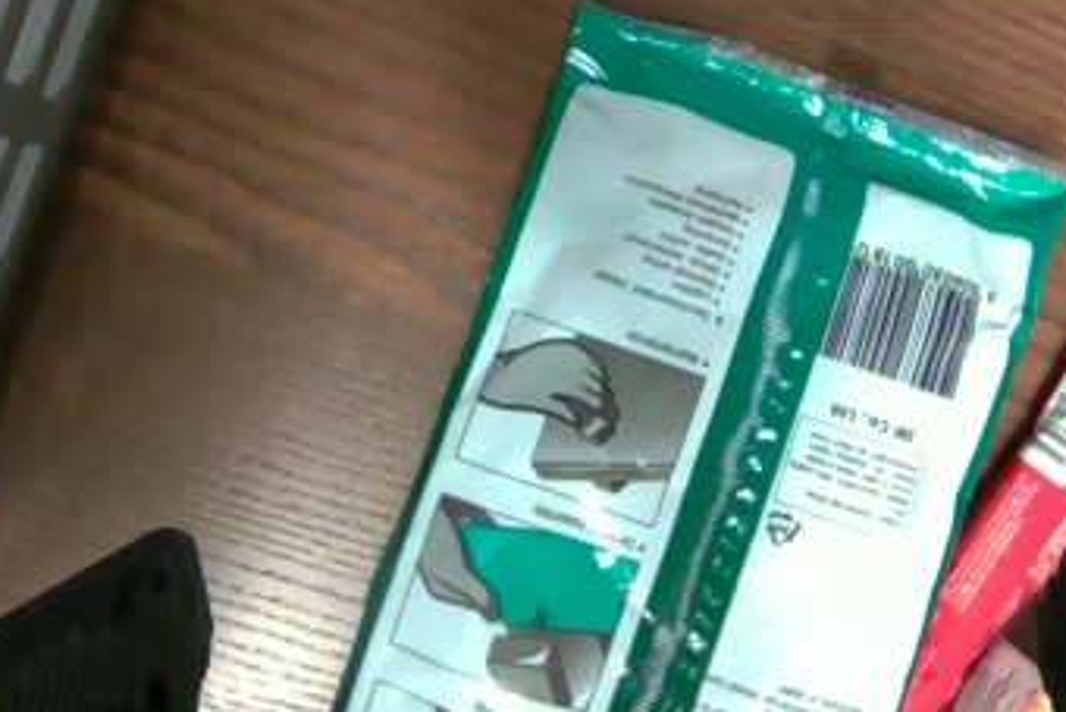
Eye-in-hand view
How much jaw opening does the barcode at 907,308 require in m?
0.037 metres

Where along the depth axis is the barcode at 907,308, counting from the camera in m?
0.259 metres

